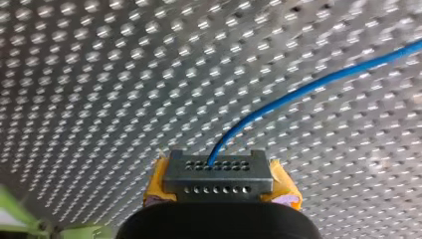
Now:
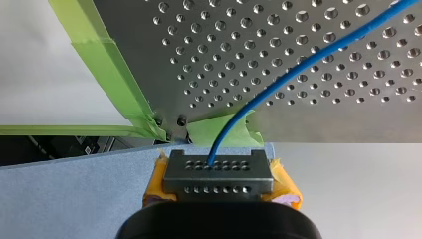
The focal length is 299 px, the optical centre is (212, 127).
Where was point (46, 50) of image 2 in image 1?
out of view
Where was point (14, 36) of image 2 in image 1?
out of view
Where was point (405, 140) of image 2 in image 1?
out of view
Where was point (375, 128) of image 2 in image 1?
out of view
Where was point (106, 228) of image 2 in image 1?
out of view
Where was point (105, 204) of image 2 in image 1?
out of view
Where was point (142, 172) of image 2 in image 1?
out of view
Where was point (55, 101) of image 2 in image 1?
out of view
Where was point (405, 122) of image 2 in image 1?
out of view
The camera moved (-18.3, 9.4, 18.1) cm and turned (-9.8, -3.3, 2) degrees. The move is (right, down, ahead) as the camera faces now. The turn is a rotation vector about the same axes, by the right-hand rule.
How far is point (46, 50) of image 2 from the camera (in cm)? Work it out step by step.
Same point in image 1: out of view, so can't triangulate
Estimated depth ~ 29.0 cm
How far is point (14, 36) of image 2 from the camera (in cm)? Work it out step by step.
Same point in image 1: out of view, so can't triangulate
Estimated depth ~ 28.4 cm
